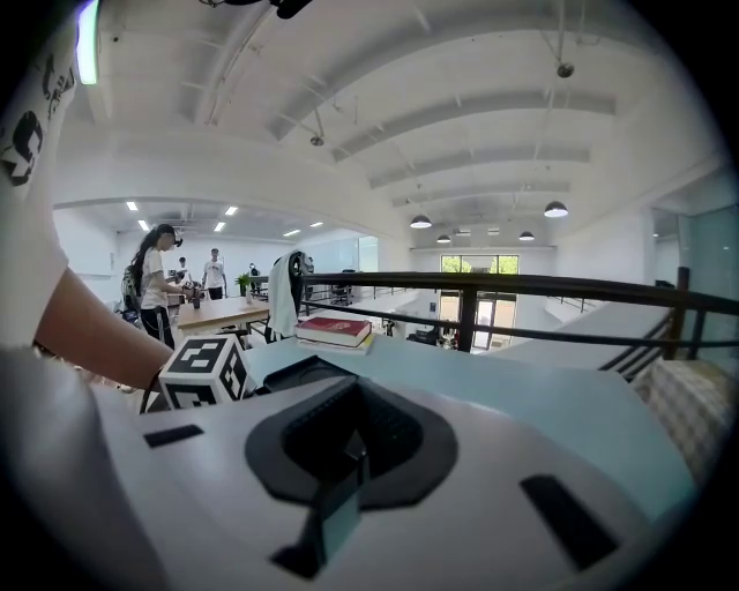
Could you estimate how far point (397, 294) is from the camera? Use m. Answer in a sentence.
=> Measured from the camera, point (397, 294) is 5.86 m away.
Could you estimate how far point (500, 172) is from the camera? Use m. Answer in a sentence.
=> Measured from the camera, point (500, 172) is 3.04 m away.
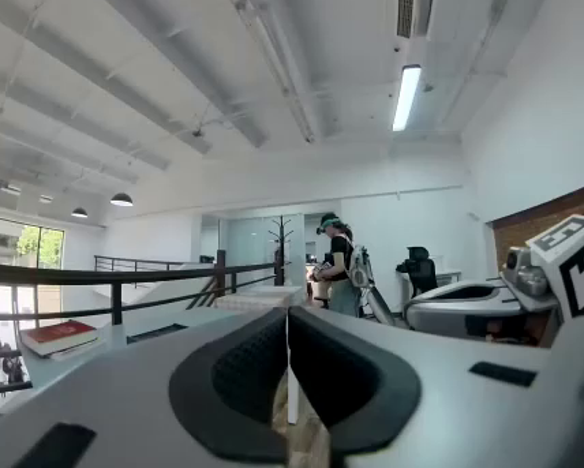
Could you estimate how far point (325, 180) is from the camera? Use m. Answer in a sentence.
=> Measured from the camera, point (325, 180) is 3.97 m away.
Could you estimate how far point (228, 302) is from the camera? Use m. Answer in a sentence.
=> Measured from the camera, point (228, 302) is 1.80 m away.
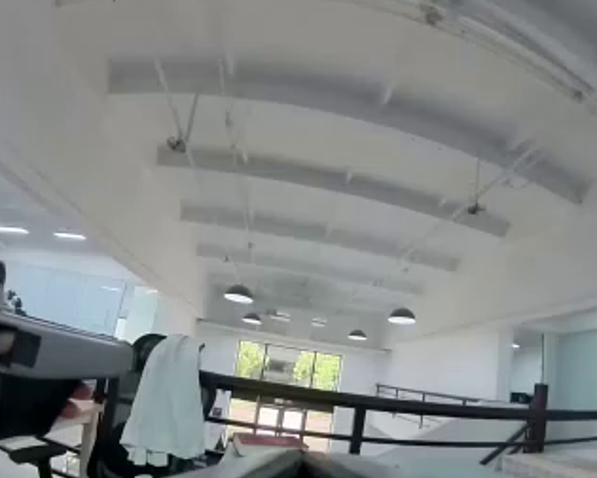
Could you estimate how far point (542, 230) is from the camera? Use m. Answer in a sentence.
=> Measured from the camera, point (542, 230) is 3.73 m away.
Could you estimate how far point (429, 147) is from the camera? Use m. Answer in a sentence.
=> Measured from the camera, point (429, 147) is 3.21 m away.
